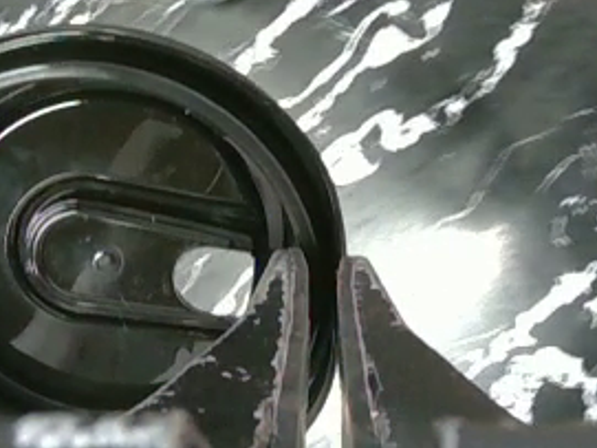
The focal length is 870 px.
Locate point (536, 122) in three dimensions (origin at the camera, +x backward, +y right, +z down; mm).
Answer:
(-402, 113, -48)

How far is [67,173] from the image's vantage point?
6.19 inches

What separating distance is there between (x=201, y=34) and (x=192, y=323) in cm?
30.6

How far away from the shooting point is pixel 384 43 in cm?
42.1

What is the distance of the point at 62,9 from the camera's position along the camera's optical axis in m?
0.472

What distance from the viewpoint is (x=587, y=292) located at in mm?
402

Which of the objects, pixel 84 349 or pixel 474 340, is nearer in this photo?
pixel 84 349

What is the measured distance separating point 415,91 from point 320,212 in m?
0.284

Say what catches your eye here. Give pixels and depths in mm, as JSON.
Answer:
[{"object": "black lid", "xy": [42, 241], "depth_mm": 161}]

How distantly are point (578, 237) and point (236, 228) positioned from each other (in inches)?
11.09

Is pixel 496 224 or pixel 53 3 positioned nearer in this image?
pixel 496 224

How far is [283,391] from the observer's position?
0.097m

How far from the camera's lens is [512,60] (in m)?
0.404

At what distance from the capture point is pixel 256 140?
14.3 cm

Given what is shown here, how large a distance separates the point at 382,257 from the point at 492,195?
0.204ft

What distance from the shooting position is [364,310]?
11.4cm

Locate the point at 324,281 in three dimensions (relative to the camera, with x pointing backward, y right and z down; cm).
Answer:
(-14.9, 0.5, 1.0)

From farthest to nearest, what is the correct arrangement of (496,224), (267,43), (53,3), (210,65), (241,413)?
(53,3)
(267,43)
(496,224)
(210,65)
(241,413)
